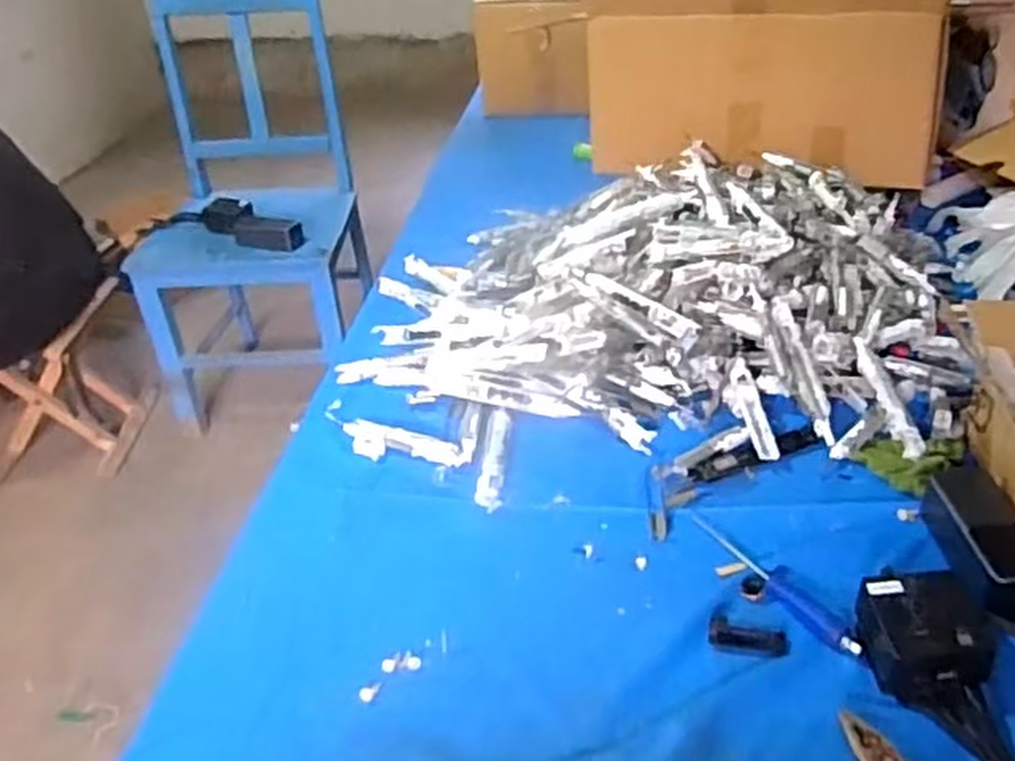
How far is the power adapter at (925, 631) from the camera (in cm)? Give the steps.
Endpoints: (855, 638), (996, 638)
Real size ≈ 10.1 cm
Apparent size = 996 − 855 = 141 px
Focal length ≈ 890 px
Depth = focal length × real size / apparent size = 890 × 10.1 / 141 = 63.8 cm
